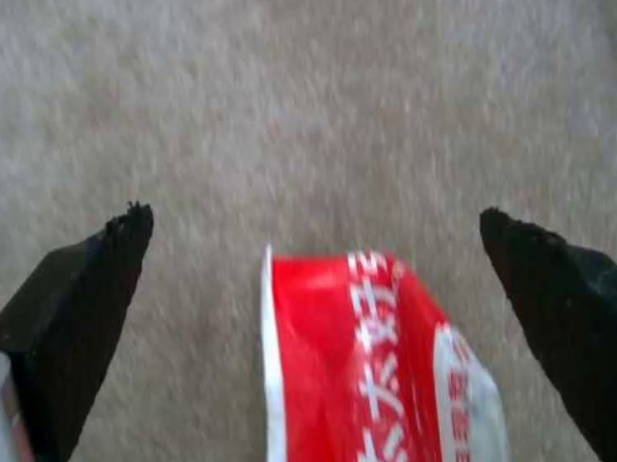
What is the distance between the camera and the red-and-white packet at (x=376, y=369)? 16.2 centimeters.
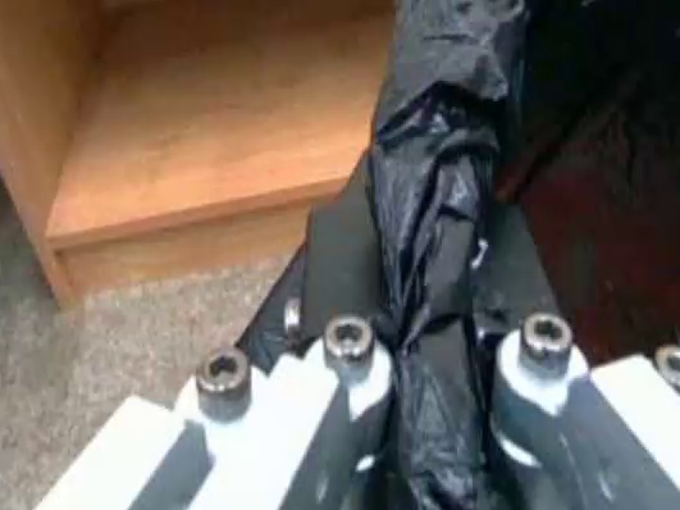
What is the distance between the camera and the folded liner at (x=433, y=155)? 10.9 centimeters.
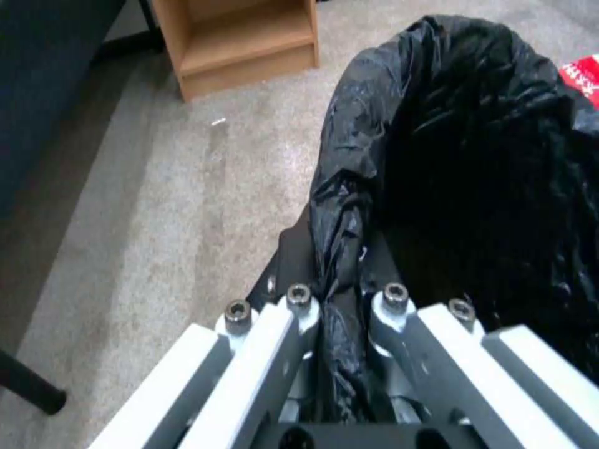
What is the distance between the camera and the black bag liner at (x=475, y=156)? 18.7 centimeters.
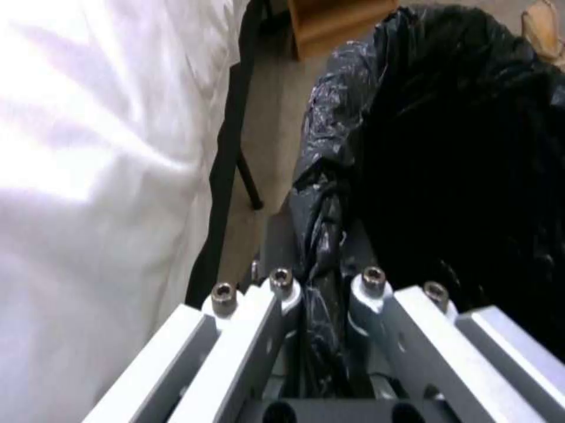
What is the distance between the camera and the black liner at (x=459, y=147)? 18.5 centimeters.
